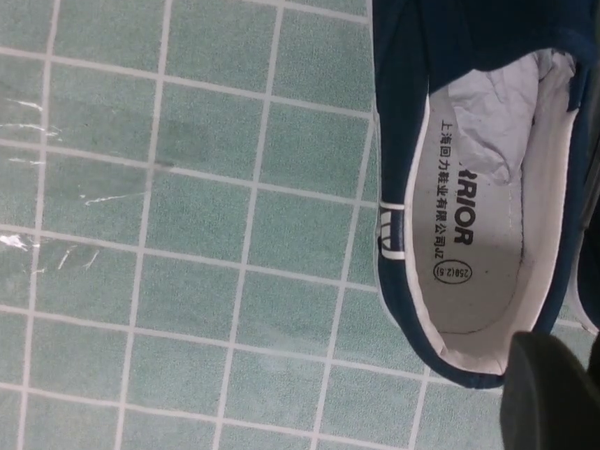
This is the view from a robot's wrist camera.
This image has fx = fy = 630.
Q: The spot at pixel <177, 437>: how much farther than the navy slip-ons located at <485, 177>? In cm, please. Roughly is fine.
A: 6
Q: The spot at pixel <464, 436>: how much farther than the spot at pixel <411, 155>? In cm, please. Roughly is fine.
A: 9
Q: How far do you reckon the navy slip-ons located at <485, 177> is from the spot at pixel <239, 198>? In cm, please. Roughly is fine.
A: 11
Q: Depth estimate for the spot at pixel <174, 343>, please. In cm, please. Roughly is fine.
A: 31
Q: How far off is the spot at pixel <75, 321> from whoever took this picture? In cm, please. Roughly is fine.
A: 31
